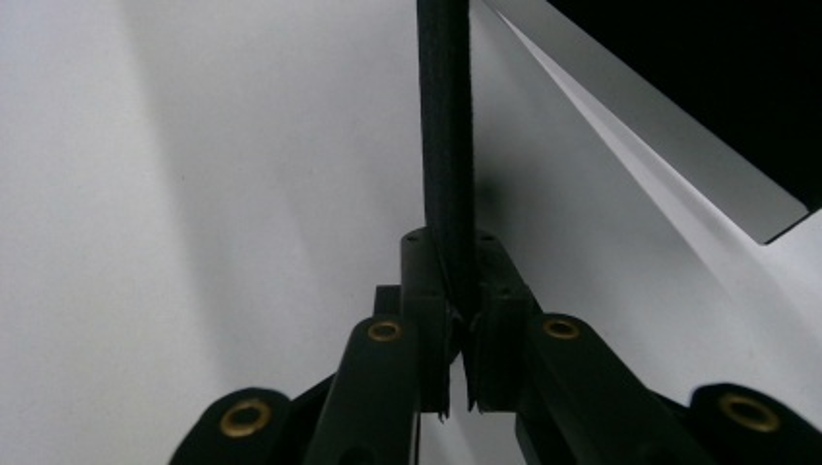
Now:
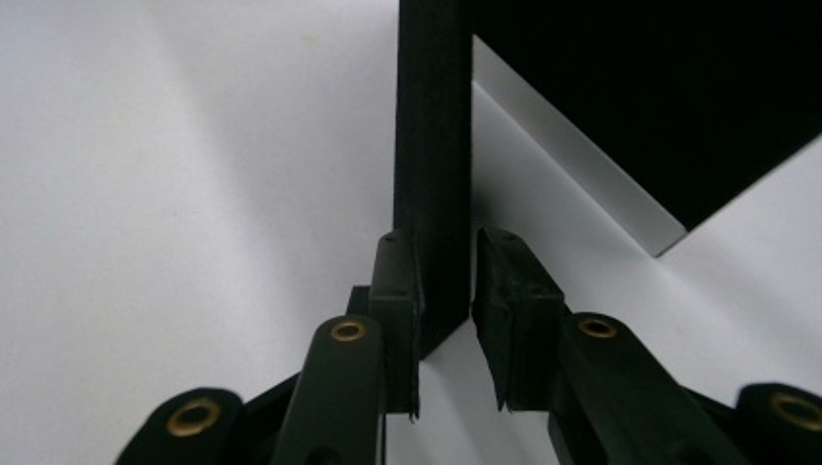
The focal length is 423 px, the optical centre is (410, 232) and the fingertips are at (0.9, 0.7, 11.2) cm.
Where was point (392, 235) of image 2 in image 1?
[415, 234]
